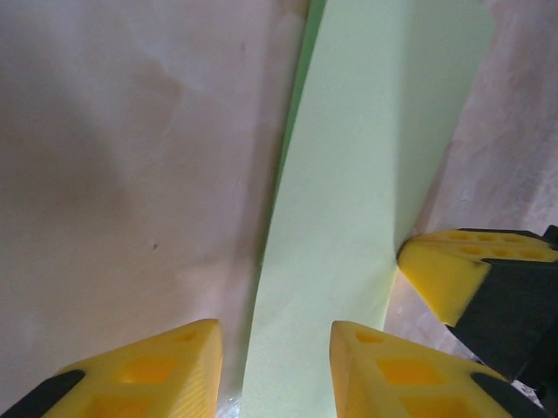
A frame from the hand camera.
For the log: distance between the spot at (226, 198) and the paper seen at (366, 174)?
~62 millimeters
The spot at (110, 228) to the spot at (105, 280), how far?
~13 millimeters
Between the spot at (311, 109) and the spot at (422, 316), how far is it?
~190 millimeters
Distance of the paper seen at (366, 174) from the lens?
~131 millimeters
